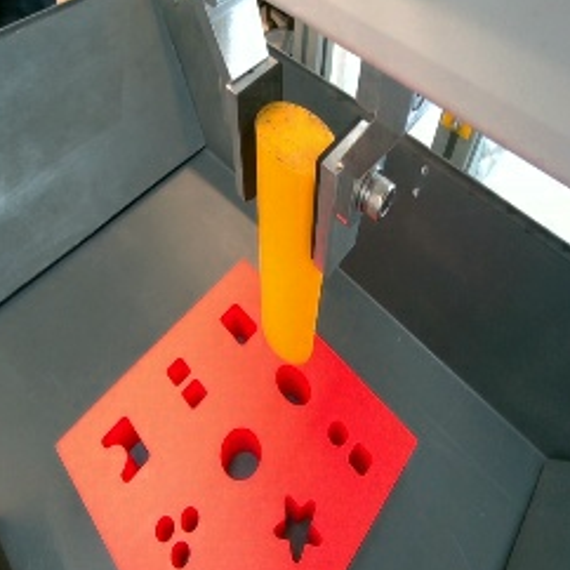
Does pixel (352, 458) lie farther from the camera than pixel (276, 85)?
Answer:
yes
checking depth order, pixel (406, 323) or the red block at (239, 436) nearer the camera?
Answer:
Should be the red block at (239, 436).
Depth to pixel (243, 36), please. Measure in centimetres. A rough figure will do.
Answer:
The camera is 13 centimeters from pixel (243, 36).
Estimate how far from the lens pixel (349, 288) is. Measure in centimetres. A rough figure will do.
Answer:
Approximately 46 centimeters.
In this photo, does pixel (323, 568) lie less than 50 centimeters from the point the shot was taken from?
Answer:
yes
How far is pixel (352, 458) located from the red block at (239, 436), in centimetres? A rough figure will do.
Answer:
11 centimeters or so.
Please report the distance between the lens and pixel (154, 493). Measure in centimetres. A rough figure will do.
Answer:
The depth is 30 centimeters.
